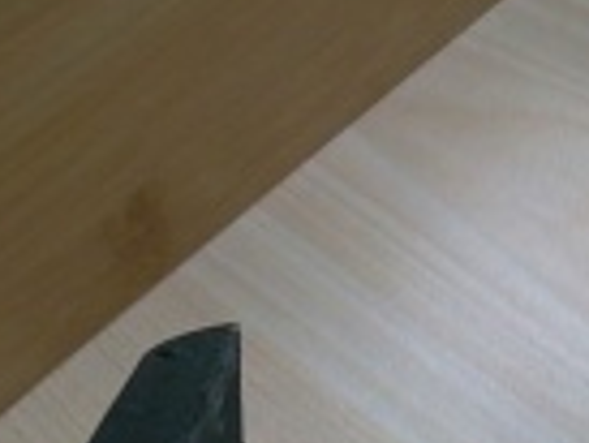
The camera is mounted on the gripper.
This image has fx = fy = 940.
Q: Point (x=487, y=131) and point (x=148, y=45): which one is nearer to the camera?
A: Point (x=148, y=45)
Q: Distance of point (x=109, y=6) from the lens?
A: ~13.4 centimetres
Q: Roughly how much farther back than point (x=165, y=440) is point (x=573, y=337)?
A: ~8.3 centimetres
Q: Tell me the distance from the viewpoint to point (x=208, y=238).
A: ~17.8 centimetres
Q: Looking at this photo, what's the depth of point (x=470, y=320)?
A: ~16.3 centimetres
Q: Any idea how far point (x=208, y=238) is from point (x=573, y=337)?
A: ~6.9 centimetres
